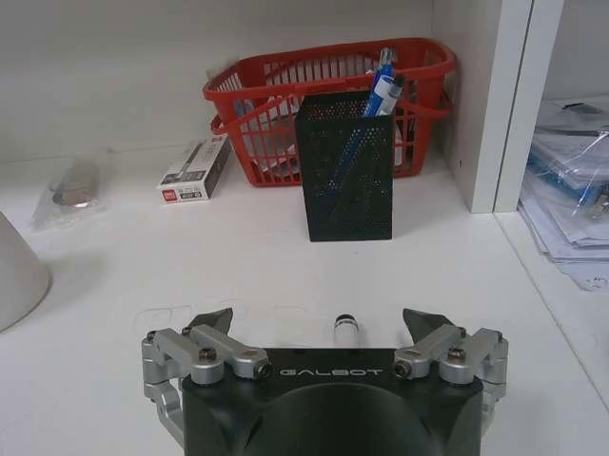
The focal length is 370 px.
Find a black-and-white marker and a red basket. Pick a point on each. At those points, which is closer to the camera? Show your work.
Black-and-white marker: at (345, 330), depth ~ 23.2 cm
Red basket: at (333, 87), depth ~ 32.8 cm
Compare the depths: 23.2 < 32.8
Closer to the camera: black-and-white marker
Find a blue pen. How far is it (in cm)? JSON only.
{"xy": [383, 87], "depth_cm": 25.8}
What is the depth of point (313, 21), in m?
0.47
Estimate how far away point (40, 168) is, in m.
0.58
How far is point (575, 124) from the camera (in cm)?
33.7
